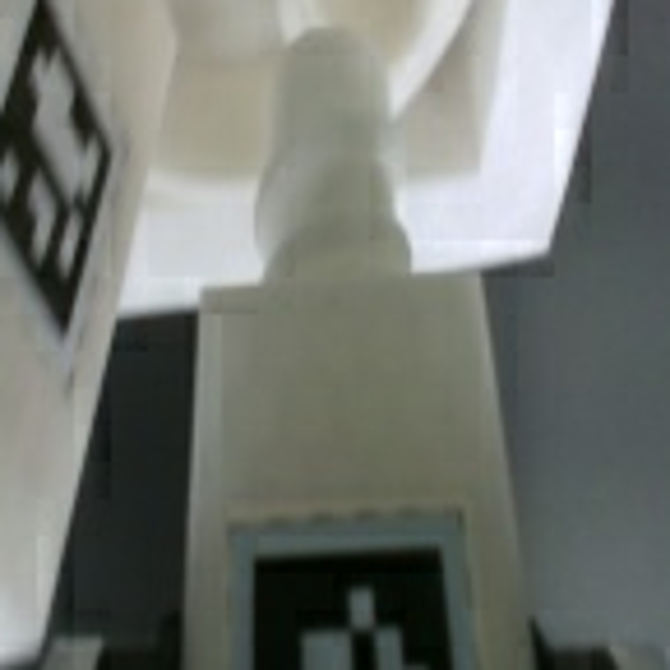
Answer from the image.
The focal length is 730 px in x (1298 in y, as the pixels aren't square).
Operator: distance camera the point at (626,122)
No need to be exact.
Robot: 20 centimetres.
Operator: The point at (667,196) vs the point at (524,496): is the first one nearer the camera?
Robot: Yep.
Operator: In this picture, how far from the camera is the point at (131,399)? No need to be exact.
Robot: 24 centimetres.
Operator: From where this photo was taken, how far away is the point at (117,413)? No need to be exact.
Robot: 24 centimetres.
